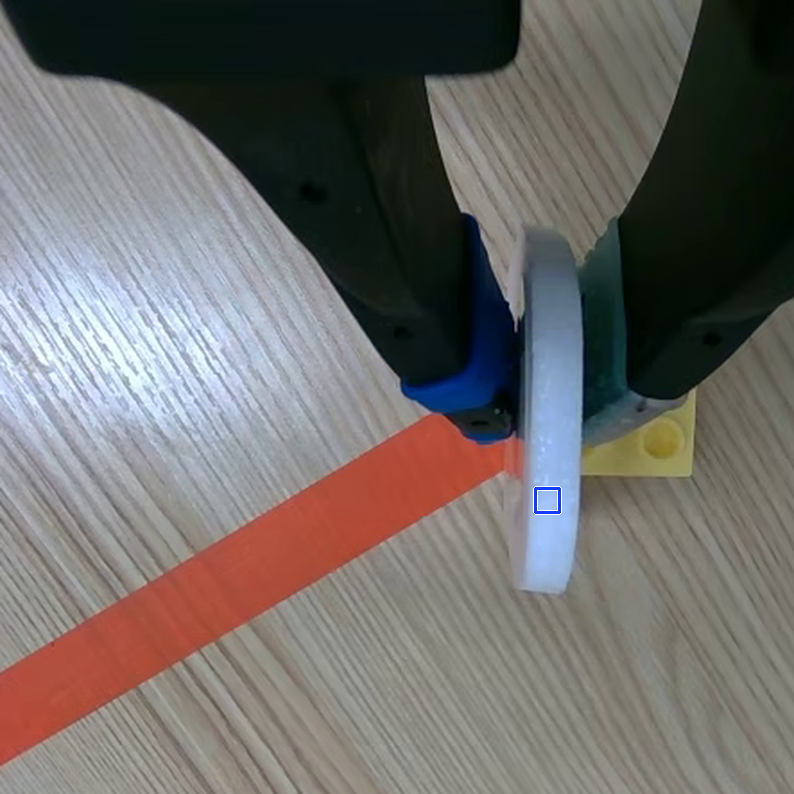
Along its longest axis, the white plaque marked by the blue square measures 0.05 meters.
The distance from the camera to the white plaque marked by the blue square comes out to 0.10 meters.
